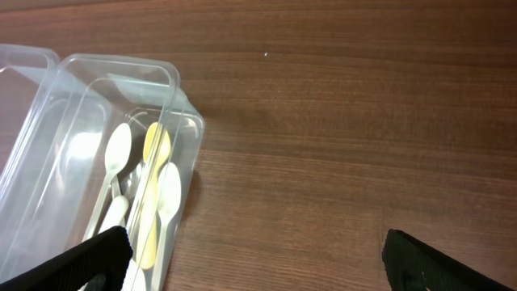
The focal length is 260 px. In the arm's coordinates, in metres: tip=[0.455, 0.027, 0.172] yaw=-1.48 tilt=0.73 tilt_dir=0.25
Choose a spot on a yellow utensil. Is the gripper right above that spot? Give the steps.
Yellow utensil: at (146, 243)
Going straight down, the gripper lands at: (282, 230)
Gap right in the picture ≈ -0.144 m
Gap up in the picture ≈ -0.015 m
Picture right, in the arm's axes = (cos(yaw), sin(yaw)) = (cos(-1.48), sin(-1.48)) = (0.091, -0.996)
Picture up, in the arm's axes = (-sin(yaw), cos(yaw)) = (0.996, 0.091)
Move = gap right × picture right + gap up × picture up = -0.144 × (0.091, -0.996) + (-0.015) × (0.996, 0.091) = (-0.028, 0.142) m
Goal = tip + move = (0.455, 0.027) + (-0.028, 0.142) = (0.427, 0.169) m
Distance to move = √((-0.028)² + 0.142²) = 0.145 m
Lined up (within 0.02 m)? 0.145 ≥ 0.02, so no
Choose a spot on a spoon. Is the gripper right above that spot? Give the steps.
Spoon: at (170, 181)
Going straight down, the gripper lands at: (282, 230)
Gap right in the picture ≈ -0.118 m
Gap up in the picture ≈ 0.049 m
Picture right, in the arm's axes = (cos(yaw), sin(yaw)) = (cos(-1.48), sin(-1.48)) = (0.091, -0.996)
Picture up, in the arm's axes = (-sin(yaw), cos(yaw)) = (0.996, 0.091)
Move = gap right × picture right + gap up × picture up = -0.118 × (0.091, -0.996) + 0.049 × (0.996, 0.091) = (0.038, 0.122) m
Goal = tip + move = (0.455, 0.027) + (0.038, 0.122) = (0.493, 0.149) m
Distance to move = √(0.038² + 0.122²) = 0.128 m
Lined up (within 0.02 m)? 0.128 ≥ 0.02, so no
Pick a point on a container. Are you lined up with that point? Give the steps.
Container: at (95, 92)
Going straight down, the gripper lands at: (282, 230)
Gap right in the picture ≈ -0.204 m
Gap up in the picture ≈ 0.146 m
Picture right, in the arm's axes = (cos(yaw), sin(yaw)) = (cos(-1.48), sin(-1.48)) = (0.091, -0.996)
Picture up, in the arm's axes = (-sin(yaw), cos(yaw)) = (0.996, 0.091)
Move = gap right × picture right + gap up × picture up = -0.204 × (0.091, -0.996) + 0.146 × (0.996, 0.091) = (0.127, 0.216) m
Goal = tip + move = (0.455, 0.027) + (0.127, 0.216) = (0.582, 0.243) m
Distance to move = √(0.127² + 0.216²) = 0.251 m
Lined up (within 0.02 m)? 0.251 ≥ 0.02, so no
